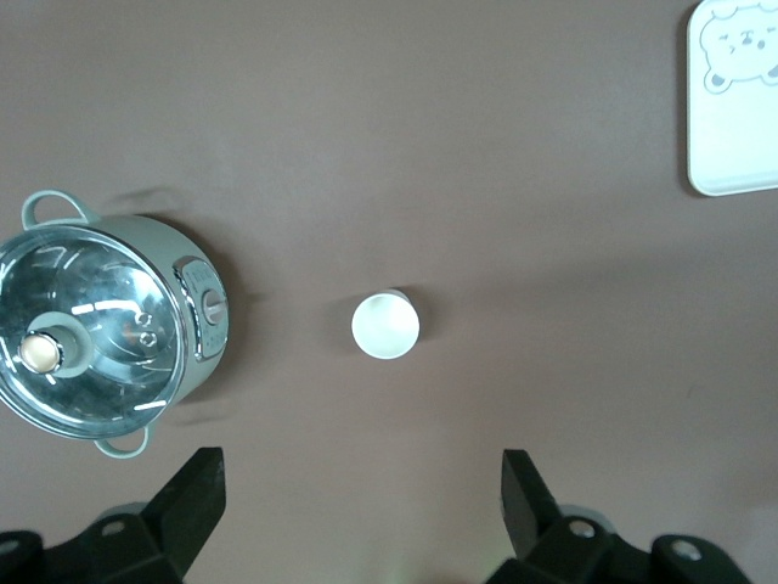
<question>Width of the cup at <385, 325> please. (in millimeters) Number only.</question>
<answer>78</answer>
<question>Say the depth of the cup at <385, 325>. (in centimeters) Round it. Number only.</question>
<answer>54</answer>
